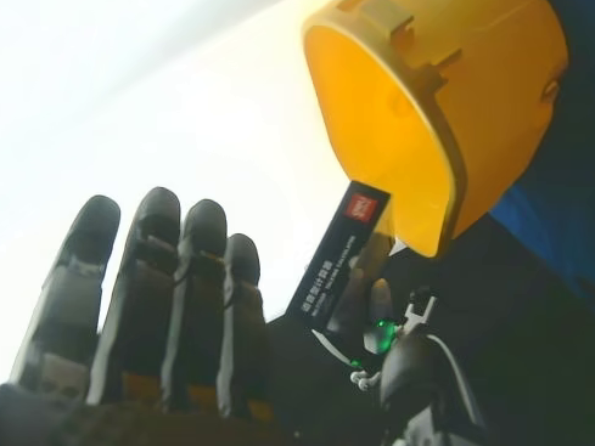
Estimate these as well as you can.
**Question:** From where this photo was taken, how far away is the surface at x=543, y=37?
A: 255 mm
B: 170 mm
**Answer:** A

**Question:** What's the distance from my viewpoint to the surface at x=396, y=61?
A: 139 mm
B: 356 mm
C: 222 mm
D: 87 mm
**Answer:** C

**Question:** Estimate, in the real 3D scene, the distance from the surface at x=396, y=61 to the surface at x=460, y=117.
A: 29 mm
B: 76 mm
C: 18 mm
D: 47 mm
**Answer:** D

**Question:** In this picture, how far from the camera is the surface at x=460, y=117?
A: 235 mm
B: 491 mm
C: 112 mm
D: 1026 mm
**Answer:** A

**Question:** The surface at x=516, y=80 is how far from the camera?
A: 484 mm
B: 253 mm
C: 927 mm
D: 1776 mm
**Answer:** B

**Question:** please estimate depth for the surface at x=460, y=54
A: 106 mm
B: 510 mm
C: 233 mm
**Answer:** C

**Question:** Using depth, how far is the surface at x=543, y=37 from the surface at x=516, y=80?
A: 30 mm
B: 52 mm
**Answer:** A

